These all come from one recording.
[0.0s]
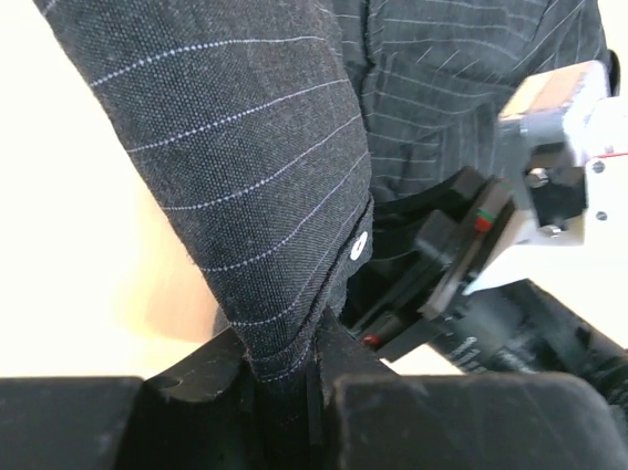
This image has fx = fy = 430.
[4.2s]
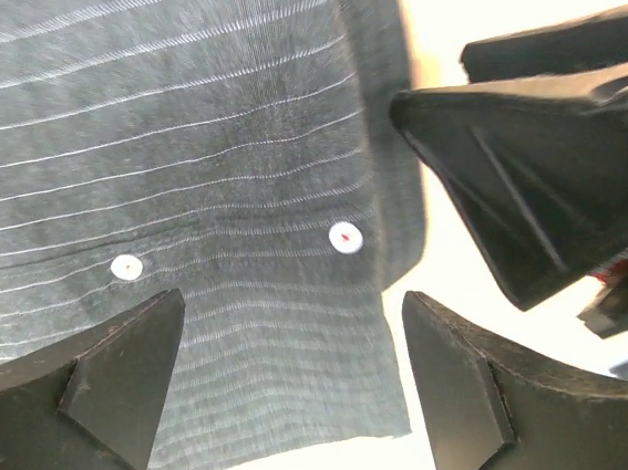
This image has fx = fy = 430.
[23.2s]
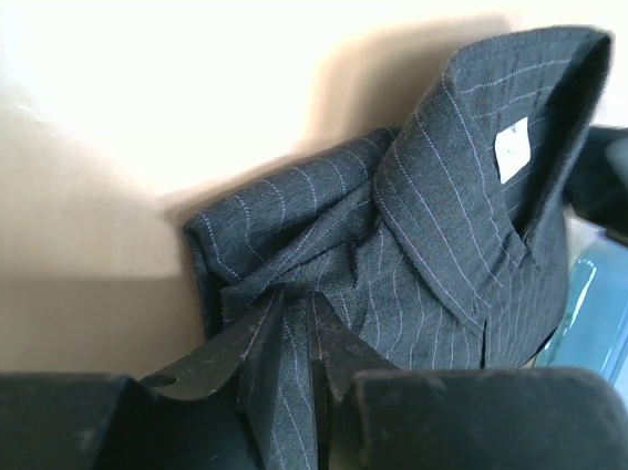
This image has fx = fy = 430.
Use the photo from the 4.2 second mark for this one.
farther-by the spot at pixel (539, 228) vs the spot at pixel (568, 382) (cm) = 5.1
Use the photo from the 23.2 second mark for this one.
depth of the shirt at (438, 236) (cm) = 16.8
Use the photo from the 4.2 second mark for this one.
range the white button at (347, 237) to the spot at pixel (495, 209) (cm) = 7.2
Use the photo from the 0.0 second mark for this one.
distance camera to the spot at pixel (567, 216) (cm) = 13.9
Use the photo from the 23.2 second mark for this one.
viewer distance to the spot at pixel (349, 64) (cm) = 15.6
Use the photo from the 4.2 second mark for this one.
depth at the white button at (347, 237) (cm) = 19.1
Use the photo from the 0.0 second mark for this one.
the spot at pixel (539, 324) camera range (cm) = 18.8
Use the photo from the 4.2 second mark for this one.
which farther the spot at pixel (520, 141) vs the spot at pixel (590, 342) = spot at pixel (590, 342)
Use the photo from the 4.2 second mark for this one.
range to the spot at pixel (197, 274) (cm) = 19.2
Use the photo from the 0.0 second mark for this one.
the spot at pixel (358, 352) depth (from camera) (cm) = 8.9
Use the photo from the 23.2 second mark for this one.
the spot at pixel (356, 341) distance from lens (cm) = 9.6
